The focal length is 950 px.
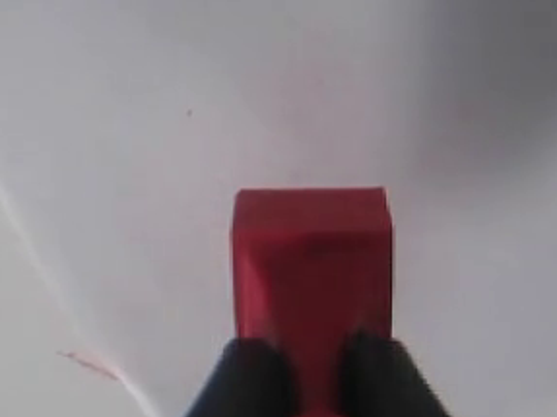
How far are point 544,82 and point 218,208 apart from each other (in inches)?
2.29

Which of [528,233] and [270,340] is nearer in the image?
[270,340]

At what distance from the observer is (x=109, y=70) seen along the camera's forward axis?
0.156 metres

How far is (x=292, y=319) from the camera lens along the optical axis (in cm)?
11.4

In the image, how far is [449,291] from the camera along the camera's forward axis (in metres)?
0.168

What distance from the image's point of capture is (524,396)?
0.175 meters

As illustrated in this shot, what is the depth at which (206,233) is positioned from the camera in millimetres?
166

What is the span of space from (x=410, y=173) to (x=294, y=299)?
0.172ft

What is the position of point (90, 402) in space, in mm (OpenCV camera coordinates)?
(-34, 35, 179)

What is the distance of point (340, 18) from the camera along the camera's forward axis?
0.498 ft

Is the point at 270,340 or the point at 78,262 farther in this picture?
the point at 78,262

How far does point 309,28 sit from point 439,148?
3.0 cm

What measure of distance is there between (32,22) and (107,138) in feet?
0.073

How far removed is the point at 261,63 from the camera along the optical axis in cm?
15.5

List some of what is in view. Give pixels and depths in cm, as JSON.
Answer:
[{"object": "white paper", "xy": [262, 24], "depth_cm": 15.3}, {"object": "red stamp", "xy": [313, 276], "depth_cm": 11.6}]

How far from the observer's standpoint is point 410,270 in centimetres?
16.6

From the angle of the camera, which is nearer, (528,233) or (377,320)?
(377,320)

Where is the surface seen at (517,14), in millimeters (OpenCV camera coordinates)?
(38, -31, 150)
